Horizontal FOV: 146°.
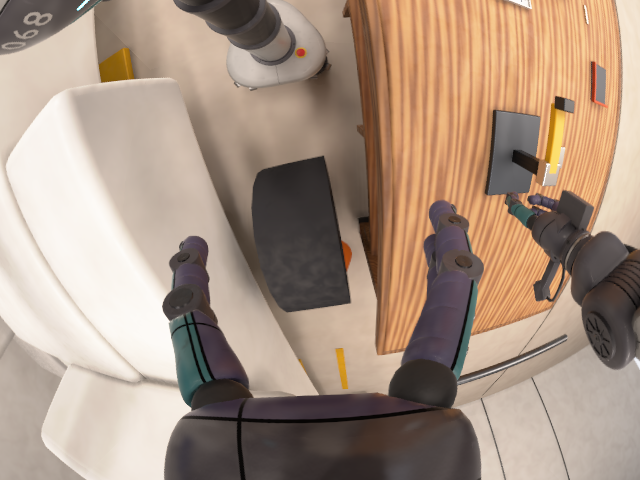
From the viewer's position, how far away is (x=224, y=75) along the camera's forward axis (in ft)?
3.348

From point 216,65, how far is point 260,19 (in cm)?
85.6

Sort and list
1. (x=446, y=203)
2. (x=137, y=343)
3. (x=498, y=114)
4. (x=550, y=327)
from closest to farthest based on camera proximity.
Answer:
1. (x=446, y=203)
2. (x=498, y=114)
3. (x=137, y=343)
4. (x=550, y=327)

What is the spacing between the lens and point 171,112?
67.8 cm

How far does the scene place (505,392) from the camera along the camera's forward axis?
3983 millimetres

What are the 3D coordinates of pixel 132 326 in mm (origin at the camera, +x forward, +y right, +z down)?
(619, -603, 278)

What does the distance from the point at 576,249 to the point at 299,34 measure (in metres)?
1.051

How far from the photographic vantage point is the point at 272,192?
0.877 metres

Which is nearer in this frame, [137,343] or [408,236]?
[408,236]

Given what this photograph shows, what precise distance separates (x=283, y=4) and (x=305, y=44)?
0.206 metres

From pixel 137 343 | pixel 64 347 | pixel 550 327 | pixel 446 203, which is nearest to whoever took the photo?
pixel 446 203

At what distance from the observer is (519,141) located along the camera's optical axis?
409 millimetres

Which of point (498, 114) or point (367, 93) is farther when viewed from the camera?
point (367, 93)

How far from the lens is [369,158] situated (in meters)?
0.915

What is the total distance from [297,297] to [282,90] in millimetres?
976

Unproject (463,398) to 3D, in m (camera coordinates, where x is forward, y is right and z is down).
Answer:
(3.819, 2.915, 3.220)

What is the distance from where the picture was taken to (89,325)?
0.626m

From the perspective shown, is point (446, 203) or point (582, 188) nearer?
point (446, 203)

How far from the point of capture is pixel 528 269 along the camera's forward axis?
64.9 cm

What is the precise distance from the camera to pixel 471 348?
254.1 centimetres

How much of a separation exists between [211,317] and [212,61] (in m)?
1.392

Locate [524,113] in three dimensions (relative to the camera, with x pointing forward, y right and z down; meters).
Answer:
(0.379, 0.456, -0.282)

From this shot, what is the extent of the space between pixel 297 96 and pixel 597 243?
4.186ft
